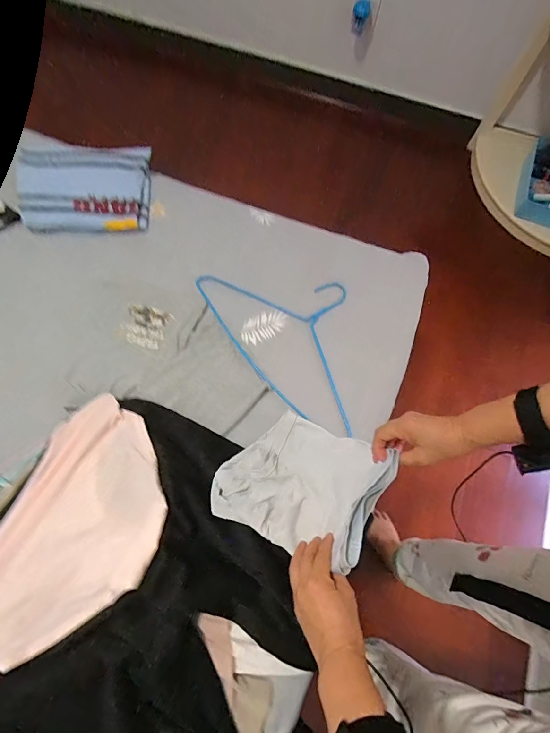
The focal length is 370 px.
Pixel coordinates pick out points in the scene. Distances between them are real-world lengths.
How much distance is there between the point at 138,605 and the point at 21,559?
0.588ft

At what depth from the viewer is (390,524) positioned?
1.010 m

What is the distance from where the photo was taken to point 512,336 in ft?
5.085

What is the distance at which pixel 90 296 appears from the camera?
2.421 ft

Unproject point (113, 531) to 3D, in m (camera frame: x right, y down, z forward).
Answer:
(-0.236, 0.242, 0.536)

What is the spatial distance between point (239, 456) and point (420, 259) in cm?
54.0

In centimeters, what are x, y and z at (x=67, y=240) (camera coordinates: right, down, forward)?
(-41.4, -25.2, 72.9)

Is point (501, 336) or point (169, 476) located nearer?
point (169, 476)

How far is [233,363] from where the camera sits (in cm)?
65.3

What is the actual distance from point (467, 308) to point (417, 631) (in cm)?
124.9

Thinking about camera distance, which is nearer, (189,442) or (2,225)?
(189,442)

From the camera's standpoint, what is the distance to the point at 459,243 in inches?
60.91

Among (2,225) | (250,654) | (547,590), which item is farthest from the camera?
(2,225)

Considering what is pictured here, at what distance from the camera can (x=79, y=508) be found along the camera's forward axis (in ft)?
1.780

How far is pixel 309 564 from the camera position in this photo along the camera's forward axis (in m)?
0.441

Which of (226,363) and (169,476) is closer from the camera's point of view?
(169,476)

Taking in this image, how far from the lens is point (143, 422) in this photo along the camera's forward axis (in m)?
0.595

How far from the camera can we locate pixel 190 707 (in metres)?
0.488

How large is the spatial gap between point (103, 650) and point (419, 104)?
214.3 centimetres

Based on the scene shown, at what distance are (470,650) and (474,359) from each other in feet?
3.713

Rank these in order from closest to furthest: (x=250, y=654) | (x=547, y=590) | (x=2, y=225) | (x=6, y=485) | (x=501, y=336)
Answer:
1. (x=547, y=590)
2. (x=250, y=654)
3. (x=6, y=485)
4. (x=2, y=225)
5. (x=501, y=336)

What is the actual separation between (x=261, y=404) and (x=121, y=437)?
0.231m

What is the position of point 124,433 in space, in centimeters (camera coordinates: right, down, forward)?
(-24.0, 10.7, 58.6)
